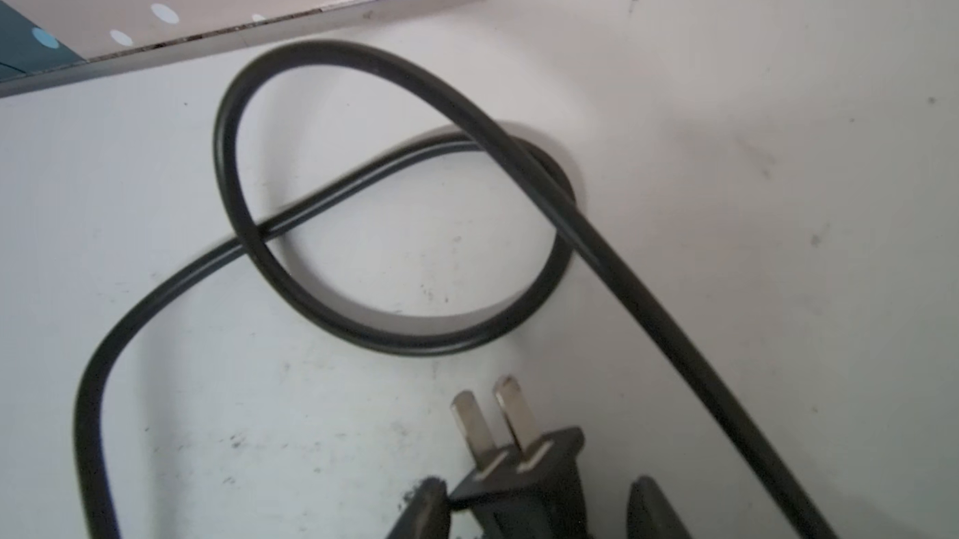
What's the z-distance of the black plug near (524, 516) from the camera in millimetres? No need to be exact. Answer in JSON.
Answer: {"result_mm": 86}
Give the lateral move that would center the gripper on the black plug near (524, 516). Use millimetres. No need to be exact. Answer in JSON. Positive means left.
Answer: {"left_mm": 3}
